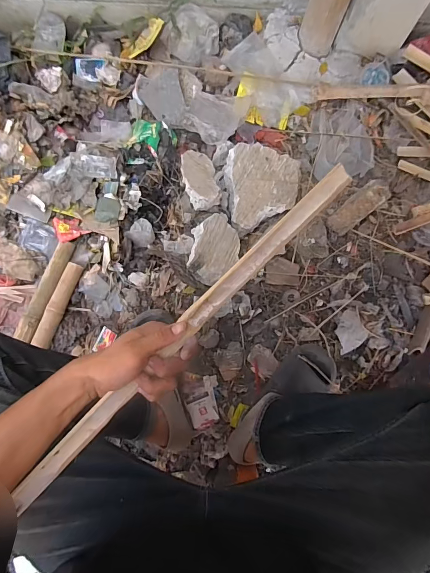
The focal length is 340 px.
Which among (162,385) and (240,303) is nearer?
(162,385)

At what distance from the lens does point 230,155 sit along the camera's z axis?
876 millimetres

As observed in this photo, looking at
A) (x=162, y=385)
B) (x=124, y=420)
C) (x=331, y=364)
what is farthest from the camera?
(x=331, y=364)

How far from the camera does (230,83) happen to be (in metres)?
0.917

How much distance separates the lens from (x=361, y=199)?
2.686 feet

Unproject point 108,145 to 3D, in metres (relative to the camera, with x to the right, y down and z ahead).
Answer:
(-0.282, -0.371, 0.900)

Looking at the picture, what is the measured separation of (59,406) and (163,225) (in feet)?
1.858

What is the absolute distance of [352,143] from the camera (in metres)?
0.884

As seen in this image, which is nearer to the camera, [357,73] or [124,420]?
[124,420]

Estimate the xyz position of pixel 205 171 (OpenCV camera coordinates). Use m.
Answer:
(-0.023, -0.283, 0.845)

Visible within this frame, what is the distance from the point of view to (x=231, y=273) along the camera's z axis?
1.310ft

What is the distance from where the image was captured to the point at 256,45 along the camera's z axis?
89.9cm

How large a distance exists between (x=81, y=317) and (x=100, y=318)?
4.5cm

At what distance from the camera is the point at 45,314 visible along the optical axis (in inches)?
31.04

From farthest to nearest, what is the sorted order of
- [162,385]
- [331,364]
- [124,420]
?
[331,364]
[124,420]
[162,385]

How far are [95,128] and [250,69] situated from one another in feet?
1.441

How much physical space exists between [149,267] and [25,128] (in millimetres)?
442

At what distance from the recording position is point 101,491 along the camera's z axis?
45.2 cm

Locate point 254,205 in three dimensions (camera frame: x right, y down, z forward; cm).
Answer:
(9.7, -19.8, 83.6)

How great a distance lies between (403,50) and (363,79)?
0.421ft

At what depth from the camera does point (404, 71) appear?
880 millimetres

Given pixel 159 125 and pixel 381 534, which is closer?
pixel 381 534

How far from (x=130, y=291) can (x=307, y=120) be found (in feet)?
2.114
